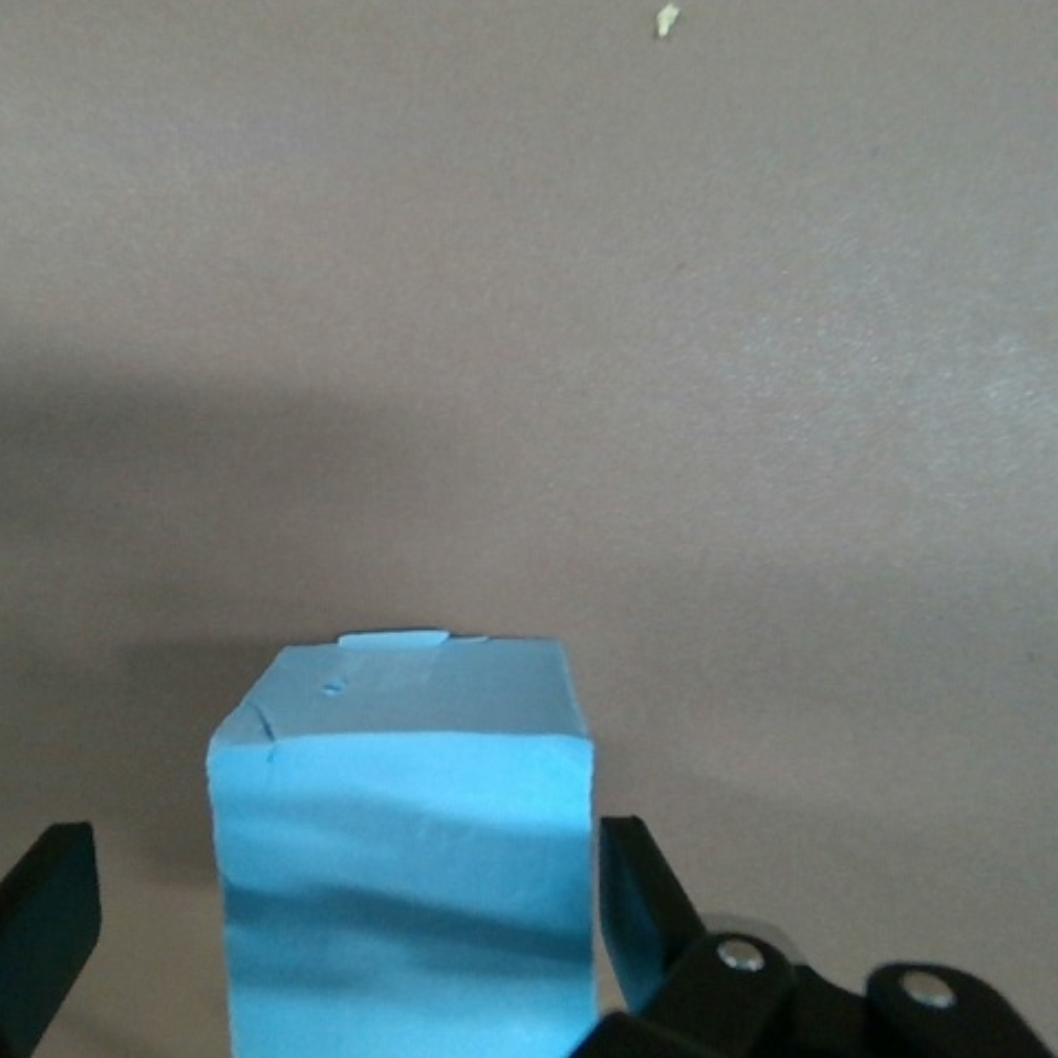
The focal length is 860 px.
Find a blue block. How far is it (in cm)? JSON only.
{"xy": [404, 772], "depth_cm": 12.8}
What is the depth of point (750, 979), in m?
0.100
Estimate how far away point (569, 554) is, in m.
0.182
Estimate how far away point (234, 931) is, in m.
0.133
